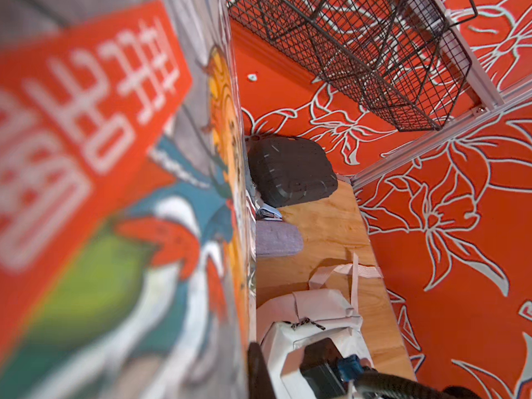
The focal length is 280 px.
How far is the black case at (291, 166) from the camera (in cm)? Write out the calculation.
True size ≈ 14.7 cm
Opposite edges: (286, 136), (298, 203)
Size in pixels = √((298 − 286)² + (203 − 136)²) = 68 px
Distance from the camera = focal length × true size ÷ size in pixels = 280 × 14.7 ÷ 68 = 60.5 cm
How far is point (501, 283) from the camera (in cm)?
65.7
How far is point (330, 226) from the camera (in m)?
0.74
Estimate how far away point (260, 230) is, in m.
0.52
